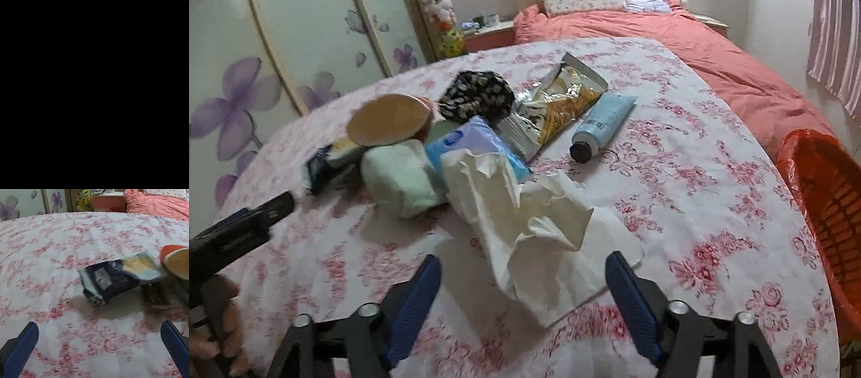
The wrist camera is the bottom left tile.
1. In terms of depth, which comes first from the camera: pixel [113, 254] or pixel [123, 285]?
pixel [123, 285]
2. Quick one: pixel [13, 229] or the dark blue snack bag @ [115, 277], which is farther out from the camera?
pixel [13, 229]
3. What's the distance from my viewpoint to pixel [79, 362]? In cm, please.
14.0 centimeters
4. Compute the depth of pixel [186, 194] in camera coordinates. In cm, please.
153.3 centimeters
